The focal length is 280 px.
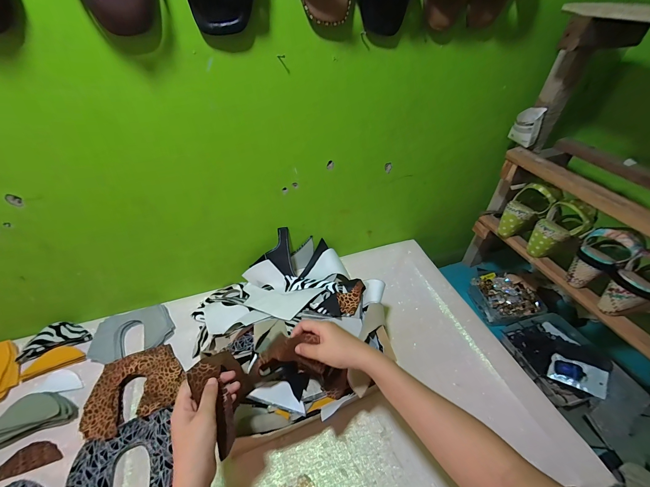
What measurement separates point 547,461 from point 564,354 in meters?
0.31

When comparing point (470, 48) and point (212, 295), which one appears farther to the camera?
point (212, 295)

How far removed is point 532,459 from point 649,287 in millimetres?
363

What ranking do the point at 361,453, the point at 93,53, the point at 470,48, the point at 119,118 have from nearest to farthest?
the point at 93,53, the point at 119,118, the point at 361,453, the point at 470,48

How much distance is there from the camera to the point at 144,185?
1.738 feet

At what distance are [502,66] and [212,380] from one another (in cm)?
82.5

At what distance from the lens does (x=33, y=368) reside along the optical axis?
0.58 metres

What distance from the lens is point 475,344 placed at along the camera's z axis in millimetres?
626

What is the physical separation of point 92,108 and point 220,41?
0.22 m

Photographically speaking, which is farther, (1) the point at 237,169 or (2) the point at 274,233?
(2) the point at 274,233

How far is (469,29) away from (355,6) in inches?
9.31

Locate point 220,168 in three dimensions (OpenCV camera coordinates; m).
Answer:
(-0.201, -0.144, 0.538)

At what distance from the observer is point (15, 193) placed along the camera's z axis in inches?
18.05

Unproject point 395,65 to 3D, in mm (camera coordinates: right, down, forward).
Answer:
(133, -336, 527)

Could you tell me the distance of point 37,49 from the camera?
36.0cm

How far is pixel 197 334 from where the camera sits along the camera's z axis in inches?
25.75

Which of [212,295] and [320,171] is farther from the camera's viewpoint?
[212,295]

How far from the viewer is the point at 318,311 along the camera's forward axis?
1.902 ft

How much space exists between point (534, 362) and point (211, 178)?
32.92 inches

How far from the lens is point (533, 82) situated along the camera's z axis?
2.066 feet

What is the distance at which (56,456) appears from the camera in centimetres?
48.2

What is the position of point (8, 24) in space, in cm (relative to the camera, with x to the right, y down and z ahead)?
(-37.6, -26.1, 33.1)

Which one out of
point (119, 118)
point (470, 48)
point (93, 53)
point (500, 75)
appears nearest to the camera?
point (93, 53)
